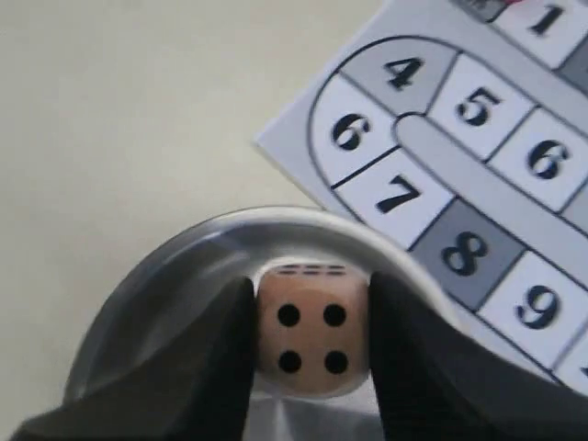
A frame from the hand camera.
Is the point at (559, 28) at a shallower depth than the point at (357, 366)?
No
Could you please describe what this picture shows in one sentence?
A die with four dark dots facing the camera is between two dark gripper fingers above a round silver container, beside a board printed with numbers on a pale surface.
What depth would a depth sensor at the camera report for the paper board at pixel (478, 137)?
25.7 centimeters
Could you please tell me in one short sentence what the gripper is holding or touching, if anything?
The gripper appears to be holding a small die with dark dots.
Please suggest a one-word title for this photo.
Dice
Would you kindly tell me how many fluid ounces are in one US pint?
There are 16 US fluid ounces in one US pint.
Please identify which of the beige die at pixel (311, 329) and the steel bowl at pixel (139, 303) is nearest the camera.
The beige die
